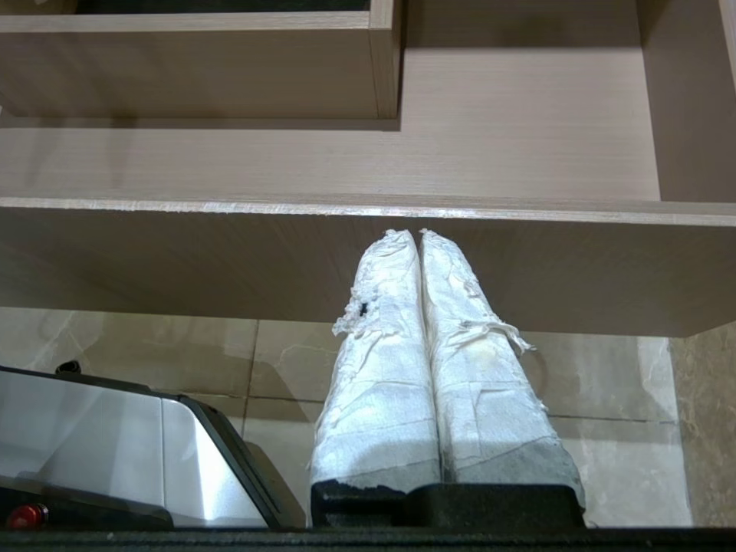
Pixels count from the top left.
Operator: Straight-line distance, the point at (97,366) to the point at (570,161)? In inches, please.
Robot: 24.5
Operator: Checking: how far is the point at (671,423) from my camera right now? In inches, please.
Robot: 22.6
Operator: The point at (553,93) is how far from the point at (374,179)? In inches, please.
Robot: 7.4
